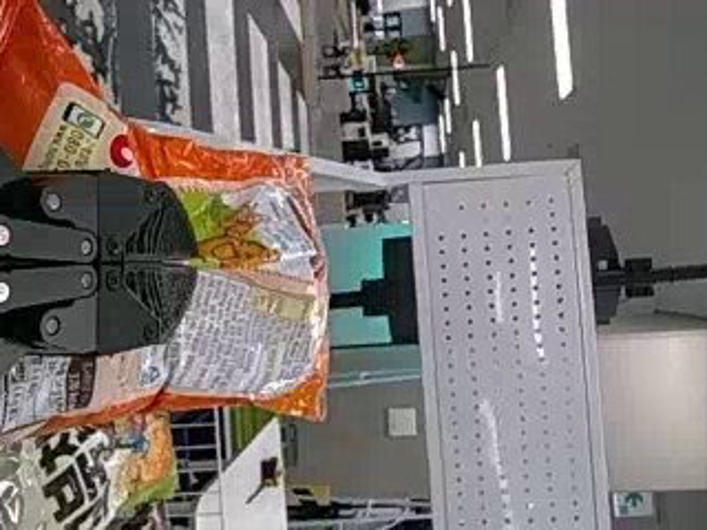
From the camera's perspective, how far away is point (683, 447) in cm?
202.5

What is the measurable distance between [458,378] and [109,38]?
2.267 metres

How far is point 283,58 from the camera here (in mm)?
5413

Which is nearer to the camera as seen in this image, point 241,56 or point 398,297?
point 398,297

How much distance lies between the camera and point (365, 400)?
2.194 m

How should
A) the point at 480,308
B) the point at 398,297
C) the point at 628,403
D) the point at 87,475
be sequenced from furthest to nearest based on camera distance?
the point at 628,403 > the point at 398,297 > the point at 480,308 > the point at 87,475

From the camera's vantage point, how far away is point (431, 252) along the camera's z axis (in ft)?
1.770

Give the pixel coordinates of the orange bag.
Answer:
[252, 321]

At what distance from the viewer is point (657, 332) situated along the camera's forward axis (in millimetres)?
2070

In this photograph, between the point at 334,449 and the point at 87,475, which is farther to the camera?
the point at 334,449

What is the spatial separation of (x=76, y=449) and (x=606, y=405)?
219.9 cm

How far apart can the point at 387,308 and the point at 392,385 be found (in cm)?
85.2

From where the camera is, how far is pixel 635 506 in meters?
2.842

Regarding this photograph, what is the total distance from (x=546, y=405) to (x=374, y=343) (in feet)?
5.525

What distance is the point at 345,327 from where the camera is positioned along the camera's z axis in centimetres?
220.6

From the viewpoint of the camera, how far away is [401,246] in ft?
5.033

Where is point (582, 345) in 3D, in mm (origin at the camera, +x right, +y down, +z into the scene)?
(253, 89, 526)

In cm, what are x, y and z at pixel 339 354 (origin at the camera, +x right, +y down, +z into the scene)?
(-6.7, 41.6, 223.4)
